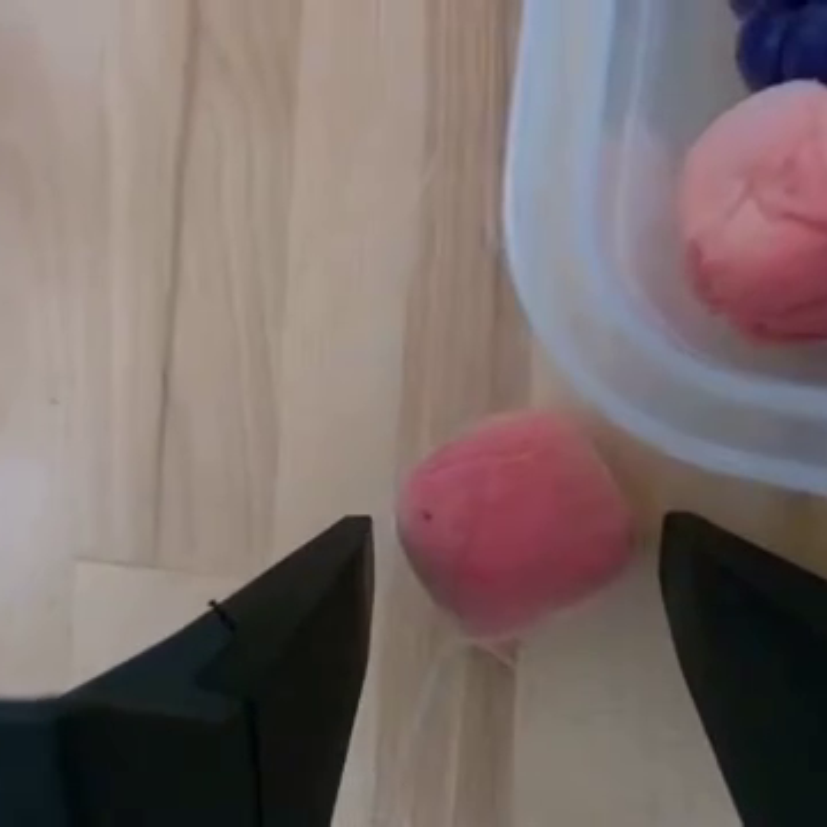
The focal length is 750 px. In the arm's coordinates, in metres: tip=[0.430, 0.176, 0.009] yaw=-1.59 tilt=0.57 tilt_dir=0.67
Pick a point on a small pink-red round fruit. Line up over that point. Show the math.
Small pink-red round fruit: pixel (515, 522)
Going straight down, the gripper lands at: (515, 543)
Offset right in the picture: about 0.002 m
Offset up in the picture: about 0.004 m
Picture right, in the arm's axes = (cos(yaw), sin(yaw)) = (cos(-1.59), sin(-1.59)) = (-0.019, -1.000)
Picture up, in the arm's axes = (-sin(yaw), cos(yaw)) = (1.000, -0.019)
Move = offset right * picture right + offset up * picture up = 0.002 * (-0.019, -1.000) + 0.004 * (1.000, -0.019) = (0.004, -0.002) m
New position = tip + move = (0.430, 0.176) + (0.004, -0.002) = (0.434, 0.174) m
Distance to move = sqrt(0.004^2 + (-0.002)^2) = 0.004 m
Lined up before the move (within 0.02 m)? 0.004 < 0.02, so yes
